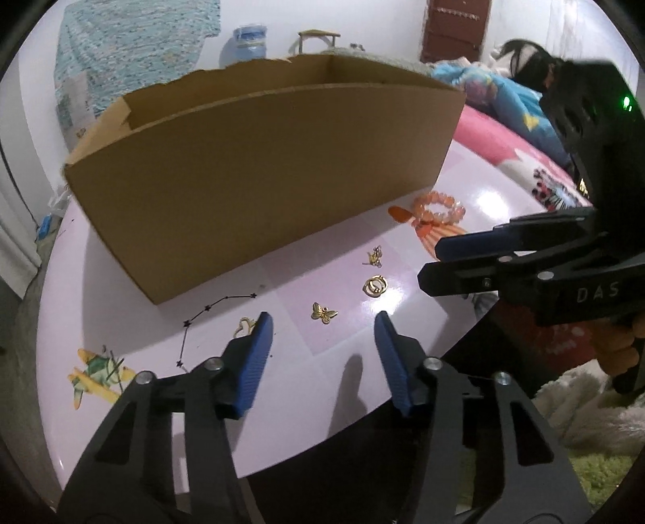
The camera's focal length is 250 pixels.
sensor-to-spot at pixel (365, 357) distance: 133 millimeters.
farther from lens, the spot at pixel (346, 242) or the spot at pixel (173, 371): The spot at pixel (346, 242).
z offset the spot at pixel (228, 335) from the spot at pixel (400, 428): 29 millimeters.
closest between the spot at pixel (180, 238) and the spot at pixel (221, 358): The spot at pixel (221, 358).
line length the spot at pixel (365, 357) to the spot at pixel (400, 428): 48 millimeters.
